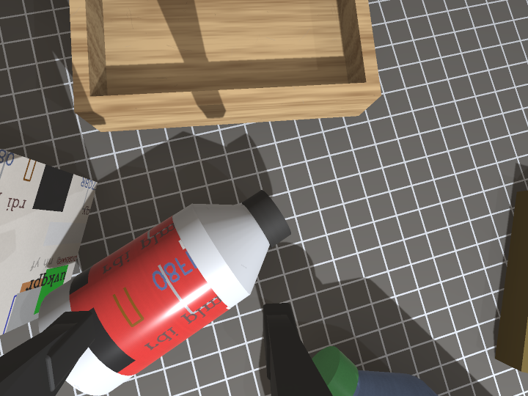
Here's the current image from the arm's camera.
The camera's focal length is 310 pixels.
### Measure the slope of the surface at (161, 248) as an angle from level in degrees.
34 deg

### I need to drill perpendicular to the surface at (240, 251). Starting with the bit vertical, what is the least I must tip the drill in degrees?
37 deg

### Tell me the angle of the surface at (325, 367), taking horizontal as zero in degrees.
90 deg

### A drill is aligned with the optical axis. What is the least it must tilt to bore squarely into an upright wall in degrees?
82 deg

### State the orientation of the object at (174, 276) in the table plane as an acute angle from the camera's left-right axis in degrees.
33 deg

